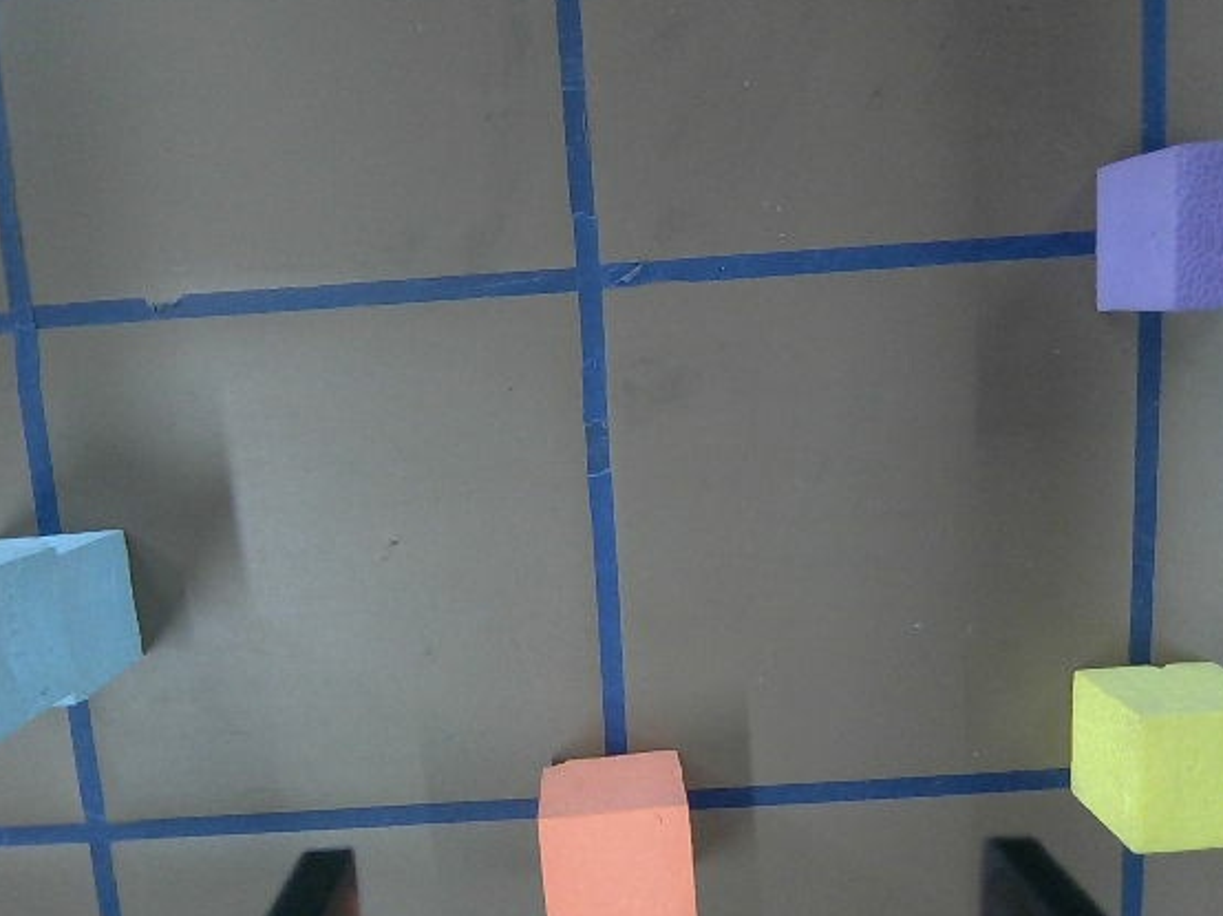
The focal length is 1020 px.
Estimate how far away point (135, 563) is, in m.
0.46
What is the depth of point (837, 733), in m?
0.46
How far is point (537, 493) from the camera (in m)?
0.45
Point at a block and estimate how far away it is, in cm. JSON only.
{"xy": [614, 815], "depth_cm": 40.7}
